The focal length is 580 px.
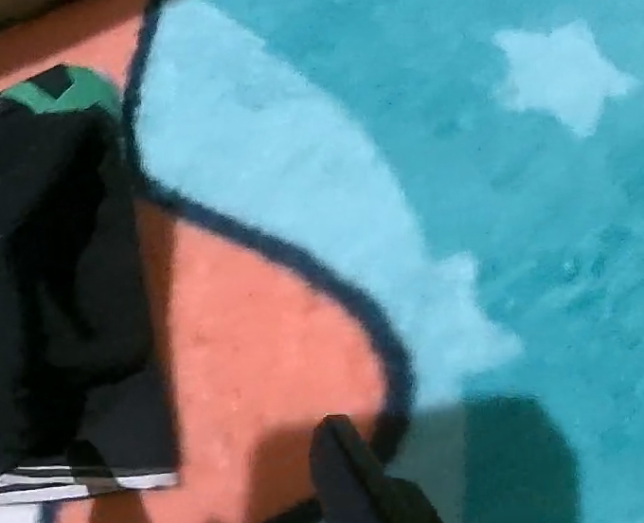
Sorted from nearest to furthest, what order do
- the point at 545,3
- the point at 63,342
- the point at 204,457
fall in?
the point at 63,342, the point at 204,457, the point at 545,3

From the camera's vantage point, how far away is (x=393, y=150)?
0.192 meters

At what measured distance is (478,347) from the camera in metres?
0.165

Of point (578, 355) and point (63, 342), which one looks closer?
point (63, 342)

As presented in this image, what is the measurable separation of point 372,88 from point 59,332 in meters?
0.135

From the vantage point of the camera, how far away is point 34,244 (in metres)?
0.131

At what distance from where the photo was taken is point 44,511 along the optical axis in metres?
0.155

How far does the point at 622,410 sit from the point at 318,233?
4.33 inches

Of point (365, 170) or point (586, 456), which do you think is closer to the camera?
point (586, 456)

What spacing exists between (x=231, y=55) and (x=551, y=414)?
6.67 inches

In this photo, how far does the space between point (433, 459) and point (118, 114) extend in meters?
0.163

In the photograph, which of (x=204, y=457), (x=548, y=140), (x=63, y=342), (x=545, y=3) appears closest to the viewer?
(x=63, y=342)

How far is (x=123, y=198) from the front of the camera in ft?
0.514

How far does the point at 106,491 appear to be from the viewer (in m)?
0.155

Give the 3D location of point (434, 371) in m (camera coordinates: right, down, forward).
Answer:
(0.033, 0.031, 0.163)

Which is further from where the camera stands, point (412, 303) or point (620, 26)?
point (620, 26)

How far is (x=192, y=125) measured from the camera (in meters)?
0.205

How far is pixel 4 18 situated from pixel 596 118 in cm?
26.9

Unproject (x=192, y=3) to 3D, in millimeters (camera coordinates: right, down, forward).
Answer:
(-50, -111, 228)

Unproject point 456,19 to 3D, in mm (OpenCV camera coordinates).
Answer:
(57, -92, 210)

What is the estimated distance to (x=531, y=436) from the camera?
152mm

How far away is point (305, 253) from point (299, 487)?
0.232 ft

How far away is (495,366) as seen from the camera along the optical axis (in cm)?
16.2
